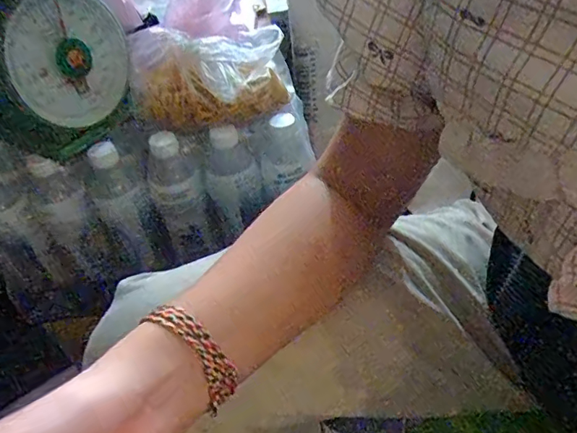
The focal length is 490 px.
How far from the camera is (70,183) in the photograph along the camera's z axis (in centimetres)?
53.3

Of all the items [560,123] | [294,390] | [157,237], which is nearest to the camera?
[560,123]

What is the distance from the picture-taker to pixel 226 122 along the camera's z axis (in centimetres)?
52.3

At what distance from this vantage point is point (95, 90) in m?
0.540

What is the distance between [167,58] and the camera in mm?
524

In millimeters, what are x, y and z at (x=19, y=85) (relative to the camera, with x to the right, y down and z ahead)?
(-260, -127, 473)

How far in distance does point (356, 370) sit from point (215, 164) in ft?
0.919

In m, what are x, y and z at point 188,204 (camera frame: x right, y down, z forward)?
(-0.115, -0.014, 0.560)

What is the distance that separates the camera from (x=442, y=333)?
0.381 meters

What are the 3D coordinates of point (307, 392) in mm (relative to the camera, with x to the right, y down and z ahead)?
(14, 131, 364)

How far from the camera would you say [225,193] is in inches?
21.91

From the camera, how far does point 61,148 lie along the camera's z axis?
525 mm

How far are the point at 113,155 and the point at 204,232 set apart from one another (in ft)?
0.432

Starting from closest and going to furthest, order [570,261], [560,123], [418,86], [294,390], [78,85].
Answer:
1. [560,123]
2. [570,261]
3. [418,86]
4. [294,390]
5. [78,85]

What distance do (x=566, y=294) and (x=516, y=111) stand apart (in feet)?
0.295

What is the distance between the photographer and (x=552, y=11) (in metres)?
0.186

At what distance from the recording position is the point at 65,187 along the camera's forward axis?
534 mm

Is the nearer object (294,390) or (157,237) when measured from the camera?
(294,390)

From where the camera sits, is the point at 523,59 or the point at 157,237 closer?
the point at 523,59

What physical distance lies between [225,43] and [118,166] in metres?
0.176

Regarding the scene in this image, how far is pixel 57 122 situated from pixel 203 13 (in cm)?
20.2

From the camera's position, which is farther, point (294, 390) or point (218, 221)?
point (218, 221)

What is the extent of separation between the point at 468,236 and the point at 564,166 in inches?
8.99
